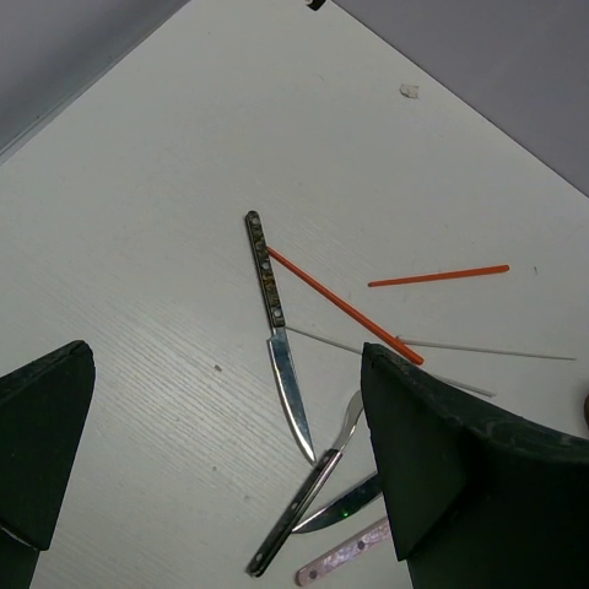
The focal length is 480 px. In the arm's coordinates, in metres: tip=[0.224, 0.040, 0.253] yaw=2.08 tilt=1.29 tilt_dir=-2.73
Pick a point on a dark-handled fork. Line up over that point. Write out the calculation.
Dark-handled fork: at (307, 491)
Going straight down, the gripper lands at: (128, 437)
Gap right in the image ≈ 0.145 m
Gap up in the image ≈ -0.038 m
Image right, in the arm's axes = (cos(yaw), sin(yaw)) = (cos(2.08), sin(2.08)) = (-0.487, 0.873)
Image up, in the arm's axes = (-sin(yaw), cos(yaw)) = (-0.873, -0.487)
Move = gap right * image right + gap up * image up = 0.145 * (-0.487, 0.873) + (-0.038) * (-0.873, -0.487) = (-0.037, 0.145) m
Target = tip + move = (0.224, 0.040) + (-0.037, 0.145) = (0.187, 0.185) m
Length of the move = sqrt((-0.037)^2 + 0.145^2) = 0.150 m
Lined up before the move (within 0.02 m)? 0.150 >= 0.02, so no
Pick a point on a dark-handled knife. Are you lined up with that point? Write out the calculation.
Dark-handled knife: at (276, 319)
Going straight down, the gripper lands at: (128, 437)
Gap right in the image ≈ 0.119 m
Gap up in the image ≈ 0.106 m
Image right, in the arm's axes = (cos(yaw), sin(yaw)) = (cos(2.08), sin(2.08)) = (-0.487, 0.873)
Image up, in the arm's axes = (-sin(yaw), cos(yaw)) = (-0.873, -0.487)
Move = gap right * image right + gap up * image up = 0.119 * (-0.487, 0.873) + 0.106 * (-0.873, -0.487) = (-0.150, 0.052) m
Target = tip + move = (0.224, 0.040) + (-0.150, 0.052) = (0.074, 0.092) m
Length of the move = sqrt((-0.150)^2 + 0.052^2) = 0.159 m
Lined up (within 0.02 m)? 0.159 >= 0.02, so no
